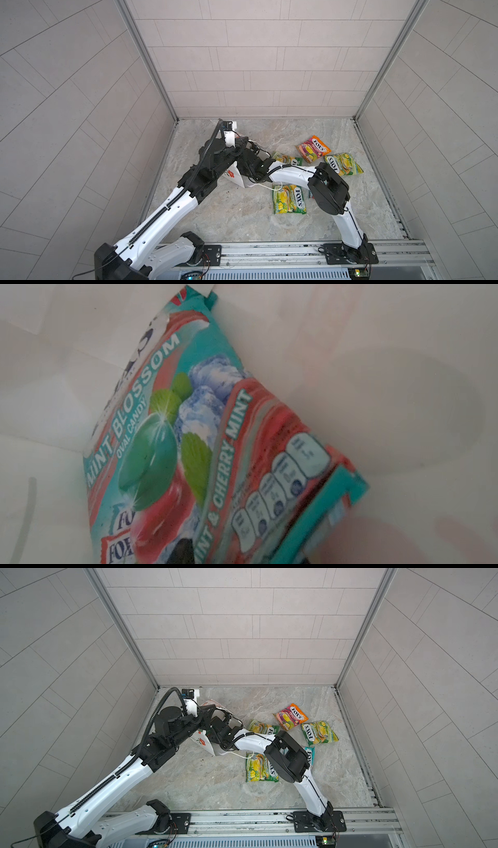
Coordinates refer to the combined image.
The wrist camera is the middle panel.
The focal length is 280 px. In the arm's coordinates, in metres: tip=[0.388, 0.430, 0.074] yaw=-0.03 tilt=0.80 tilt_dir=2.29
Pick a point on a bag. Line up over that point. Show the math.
Bag: at (196, 429)
Going straight down, the gripper lands at: (237, 550)
Gap right in the picture ≈ -0.031 m
Gap up in the picture ≈ 0.039 m
Picture right, in the arm's axes = (cos(yaw), sin(yaw)) = (cos(-0.03), sin(-0.03)) = (1.000, -0.030)
Picture up, in the arm's axes = (-sin(yaw), cos(yaw)) = (0.030, 1.000)
Move = gap right × picture right + gap up × picture up = -0.031 × (1.000, -0.030) + 0.039 × (0.030, 1.000) = (-0.030, 0.040) m
New position = tip + move = (0.388, 0.430) + (-0.030, 0.040) = (0.358, 0.470) m
Length of the move = √((-0.030)² + 0.040²) = 0.050 m
Lined up before the move (within 0.02 m)? 0.050 ≥ 0.02, so no
